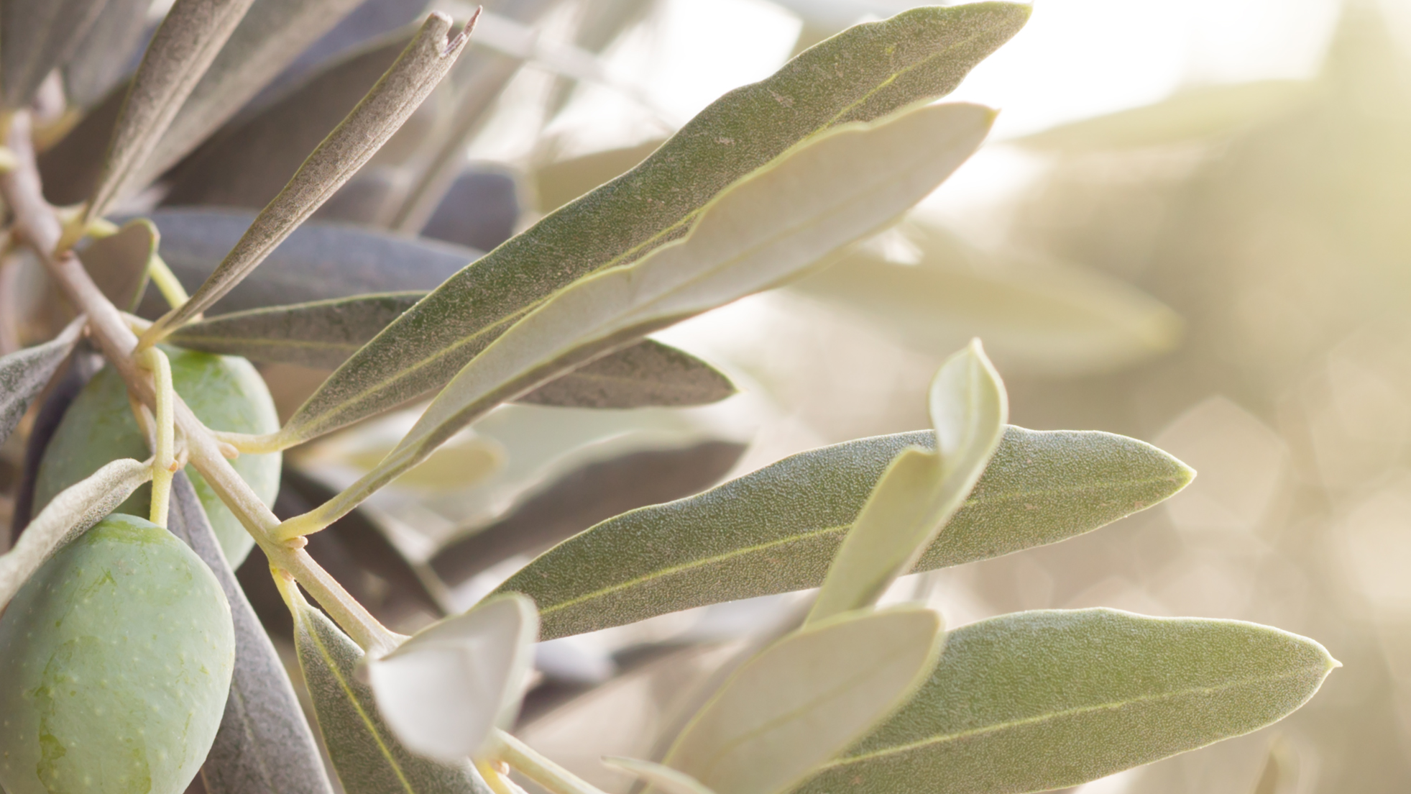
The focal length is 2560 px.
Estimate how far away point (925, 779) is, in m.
0.187
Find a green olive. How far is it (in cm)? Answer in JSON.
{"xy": [106, 680], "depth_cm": 17.1}
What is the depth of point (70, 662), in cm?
17.1
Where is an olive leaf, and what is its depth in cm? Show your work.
Pixel: (660, 195)
Edges: (300, 417), (1003, 6)
Size in the image = sqrt((1003 - 300)^2 + (417 - 6)^2) = 814 px
True size: about 5.8 cm
Distance = focal length * true size / size in the image = 2560 * 5.8 / 814 = 18.2 cm
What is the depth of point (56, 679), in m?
0.172
